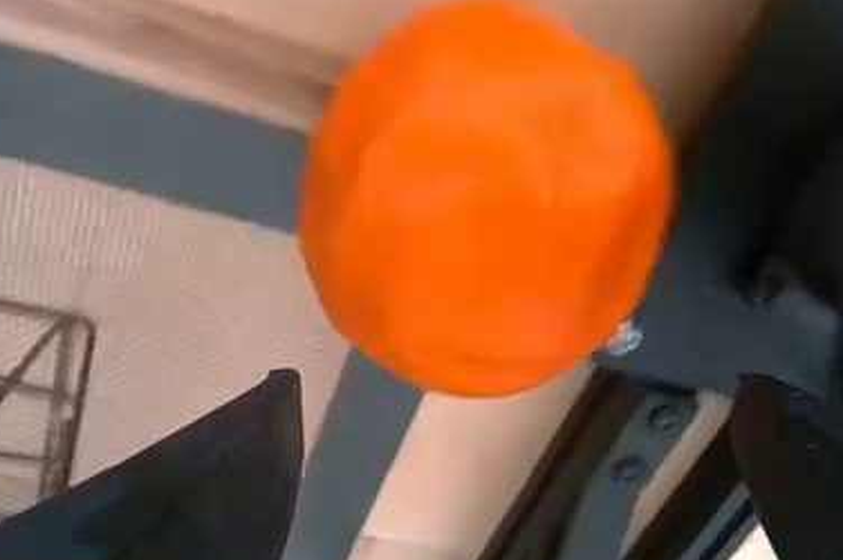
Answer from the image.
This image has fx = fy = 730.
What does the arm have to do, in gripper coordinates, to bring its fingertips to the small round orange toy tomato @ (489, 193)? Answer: 0.006 metres to the left / 0.027 metres up / 0.019 metres forward
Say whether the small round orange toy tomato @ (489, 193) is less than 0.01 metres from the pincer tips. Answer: no
